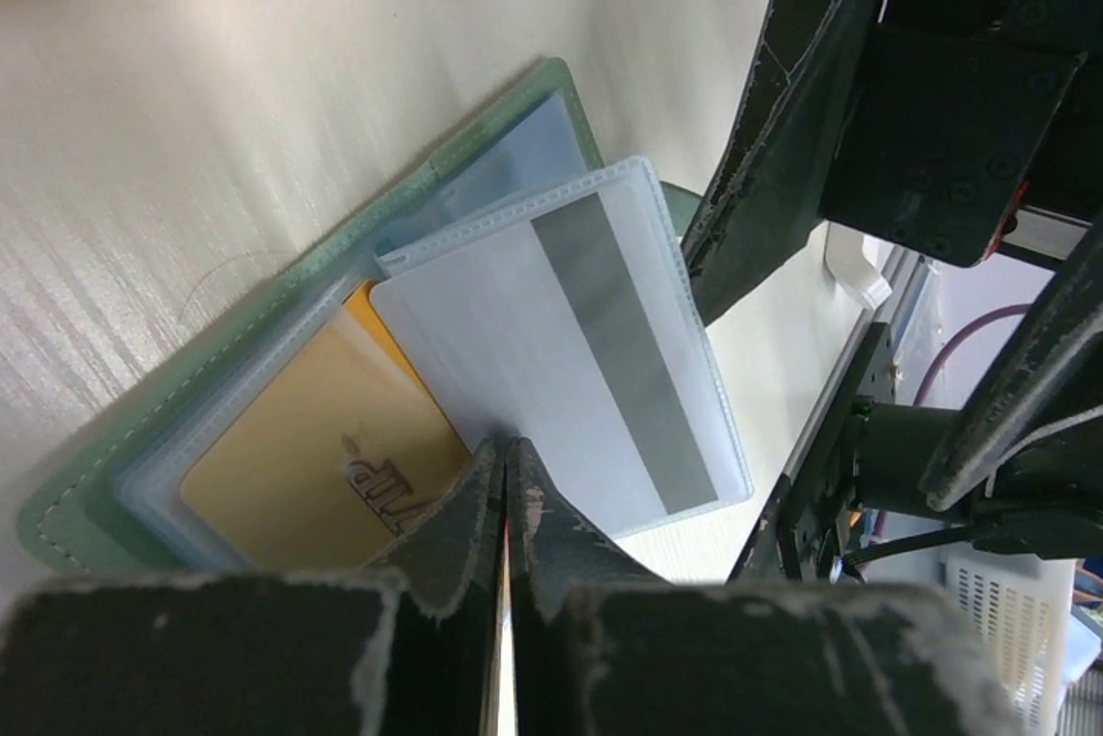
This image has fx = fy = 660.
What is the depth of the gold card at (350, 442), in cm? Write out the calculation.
Actual size ≈ 4.5 cm
Edge pixels: (244, 554), (415, 376)
Size in pixels = √((415 − 244)² + (554 − 376)²) = 247 px
Depth = focal length × actual size ÷ size in pixels = 660 × 4.5 ÷ 247 = 12.0 cm
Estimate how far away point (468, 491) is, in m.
0.11
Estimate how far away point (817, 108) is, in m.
0.14
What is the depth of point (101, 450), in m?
0.10
